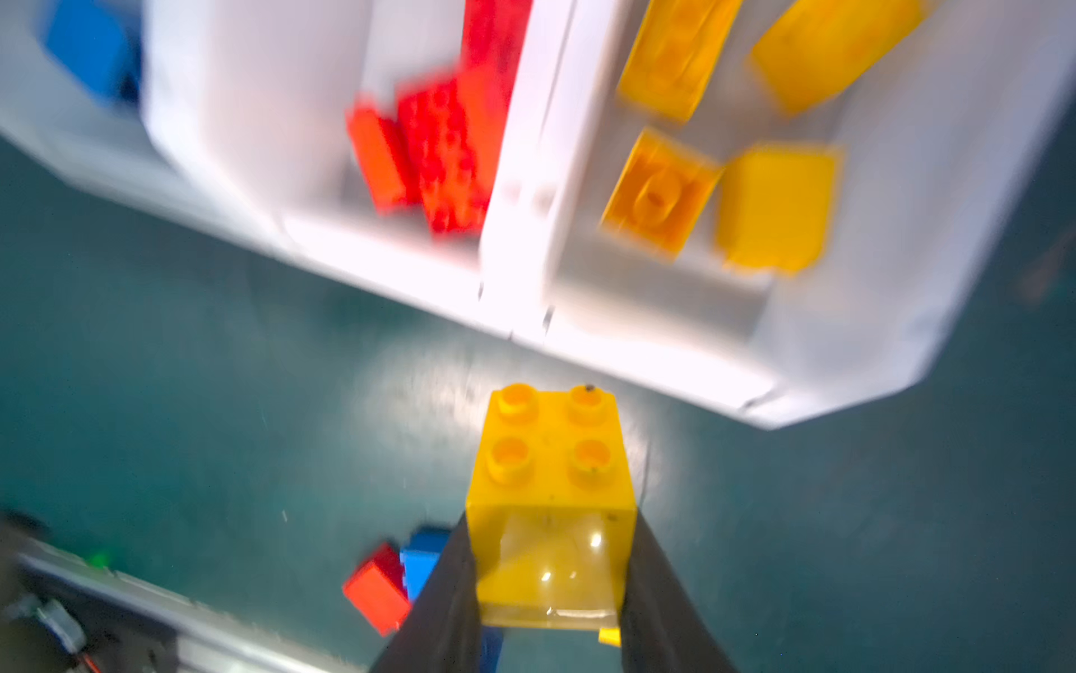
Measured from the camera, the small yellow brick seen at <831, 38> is thirteen centimetres away.
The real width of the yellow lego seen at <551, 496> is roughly three centimetres.
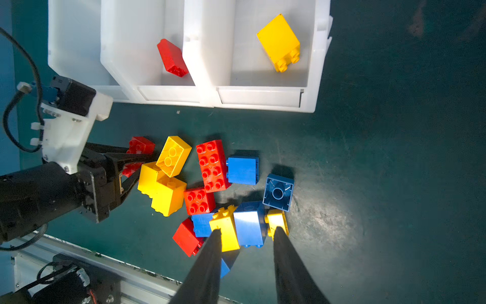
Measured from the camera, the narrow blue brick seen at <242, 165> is twenty-three centimetres away.
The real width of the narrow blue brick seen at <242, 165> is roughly four centimetres.
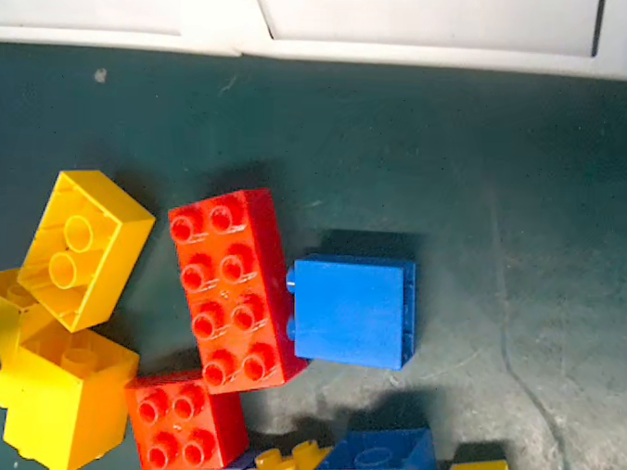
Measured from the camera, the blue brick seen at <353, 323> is twenty-one centimetres away.
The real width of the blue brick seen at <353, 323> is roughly four centimetres.
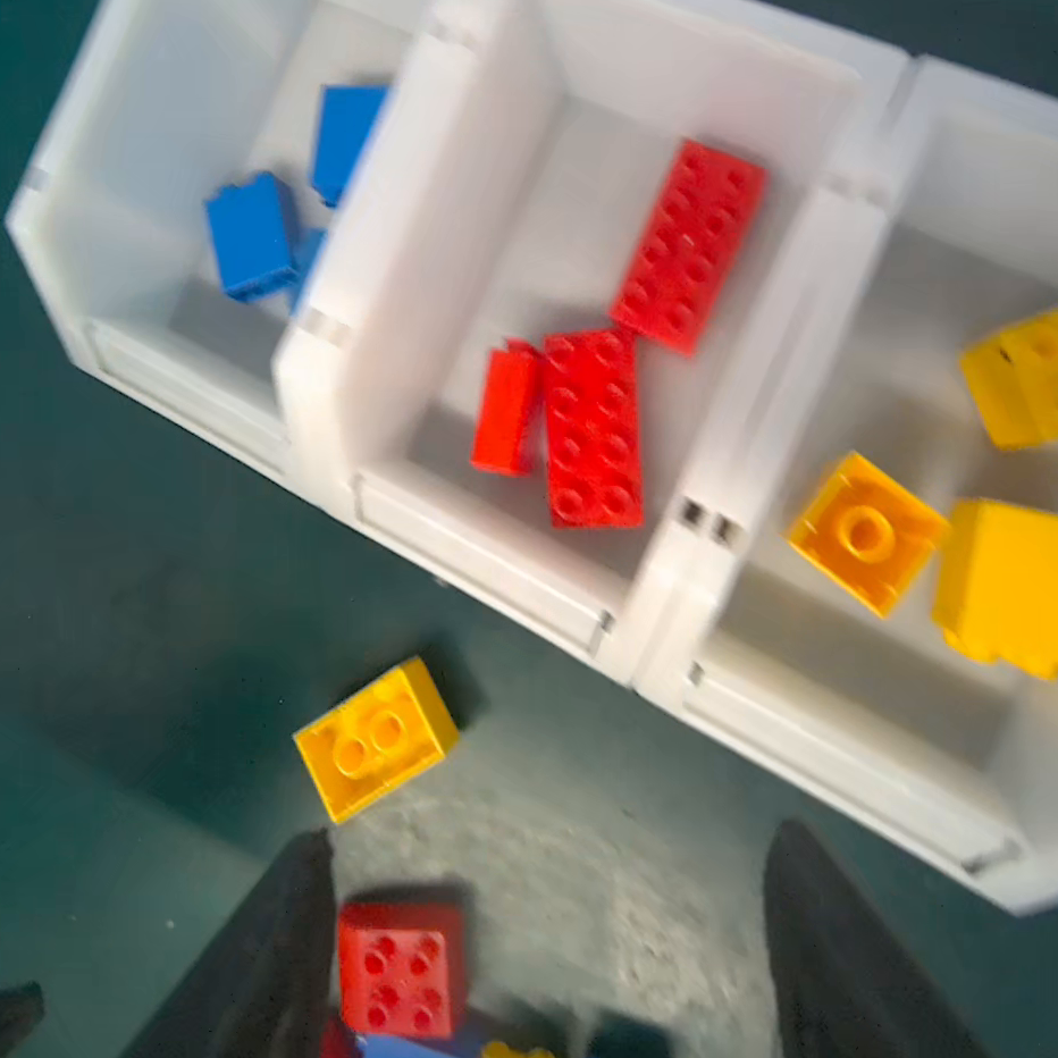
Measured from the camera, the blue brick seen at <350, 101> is thirty centimetres away.
